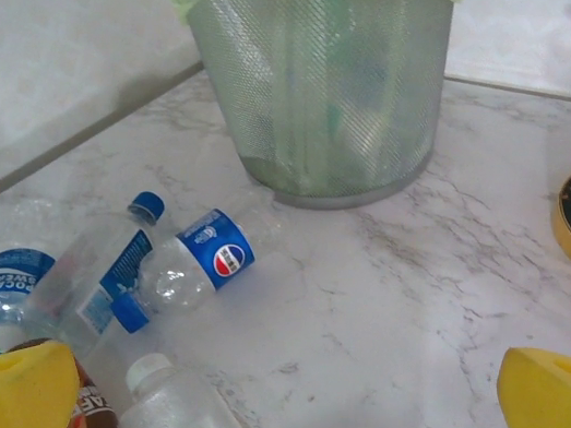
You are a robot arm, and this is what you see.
How far do you reckon the white-capped bottle at <170, 407> is from the bin at <318, 91>? I need it in centimetres. 23.8 cm.
What's the range from the camera to the bin at <318, 91>? I need it in centimetres. 32.3 cm.
Tell me: the spot at <249, 364> or the white-capped bottle at <170, 407>, which is nearer the camera? The white-capped bottle at <170, 407>.
Give me the range from the camera to the spot at <102, 372>. I need it in centimetres. 33.0 cm.
